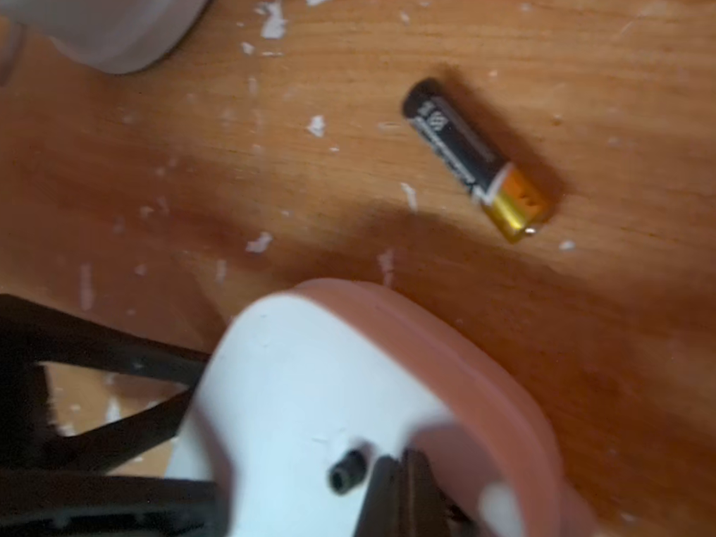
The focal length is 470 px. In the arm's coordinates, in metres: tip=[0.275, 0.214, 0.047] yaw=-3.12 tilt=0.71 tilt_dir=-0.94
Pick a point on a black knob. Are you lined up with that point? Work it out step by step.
Black knob: at (348, 469)
Spot straight below the gripper: (471, 422)
Error right in the image ≈ -0.012 m
Error up in the image ≈ 0.001 m
Image right, in the arm's axes = (cos(yaw), sin(yaw)) = (cos(-3.12), sin(-3.12)) = (-1.000, -0.022)
Image up, in the arm's axes = (-sin(yaw), cos(yaw)) = (0.022, -1.000)
Move = error right × image right + error up × image up = -0.012 × (-1.000, -0.022) + 0.001 × (0.022, -1.000) = (0.012, -0.001) m
Goal = tip + move = (0.275, 0.214) + (0.012, -0.001) = (0.287, 0.213) m
Distance to move = √(0.012² + (-0.001)²) = 0.012 m
Lined up (within 0.02 m)? 0.012 < 0.02, so yes
